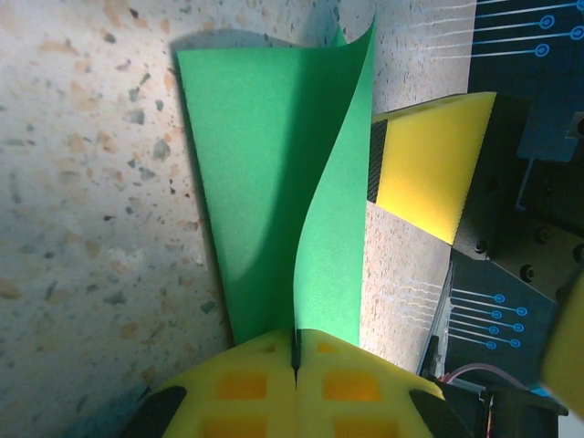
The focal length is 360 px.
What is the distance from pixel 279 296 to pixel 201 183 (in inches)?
1.43

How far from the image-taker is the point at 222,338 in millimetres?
83

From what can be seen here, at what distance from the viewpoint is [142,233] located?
0.060 meters

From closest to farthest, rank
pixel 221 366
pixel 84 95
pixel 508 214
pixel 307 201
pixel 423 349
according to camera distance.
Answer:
pixel 84 95 → pixel 221 366 → pixel 307 201 → pixel 508 214 → pixel 423 349

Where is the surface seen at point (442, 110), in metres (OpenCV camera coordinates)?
(0.051, -0.037, 0.120)

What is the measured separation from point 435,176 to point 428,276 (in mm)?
292

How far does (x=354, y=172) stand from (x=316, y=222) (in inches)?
0.78

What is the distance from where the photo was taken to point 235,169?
0.074 metres

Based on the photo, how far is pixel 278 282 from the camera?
90 mm

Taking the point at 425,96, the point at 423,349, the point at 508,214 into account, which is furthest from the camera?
the point at 423,349

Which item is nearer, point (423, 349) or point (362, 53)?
point (362, 53)

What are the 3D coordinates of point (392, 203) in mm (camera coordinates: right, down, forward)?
(37, -6, 129)

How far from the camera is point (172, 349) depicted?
7.0cm

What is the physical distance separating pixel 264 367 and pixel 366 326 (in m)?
0.134

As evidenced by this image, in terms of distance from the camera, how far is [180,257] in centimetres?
6.8

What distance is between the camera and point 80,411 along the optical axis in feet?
0.178

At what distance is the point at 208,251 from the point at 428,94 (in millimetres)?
246

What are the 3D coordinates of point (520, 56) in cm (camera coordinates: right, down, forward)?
(35.0, -24.8, 53.7)

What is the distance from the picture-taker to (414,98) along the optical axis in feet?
0.745

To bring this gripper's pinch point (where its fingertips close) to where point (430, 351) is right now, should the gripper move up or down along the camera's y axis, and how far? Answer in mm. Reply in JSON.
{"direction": "down", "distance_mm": 149}

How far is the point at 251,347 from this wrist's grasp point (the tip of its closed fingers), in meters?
0.019

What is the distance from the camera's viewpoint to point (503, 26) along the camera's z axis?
53.6 cm

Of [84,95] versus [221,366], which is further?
[221,366]

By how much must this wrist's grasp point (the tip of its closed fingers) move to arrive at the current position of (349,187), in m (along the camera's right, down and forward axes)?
(0.015, -0.043, 0.008)

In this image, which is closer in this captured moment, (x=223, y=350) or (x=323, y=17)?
(x=223, y=350)

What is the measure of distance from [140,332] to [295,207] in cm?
4.5

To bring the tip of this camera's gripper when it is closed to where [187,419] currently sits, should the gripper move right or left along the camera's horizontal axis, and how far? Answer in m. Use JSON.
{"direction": "left", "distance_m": 0.017}
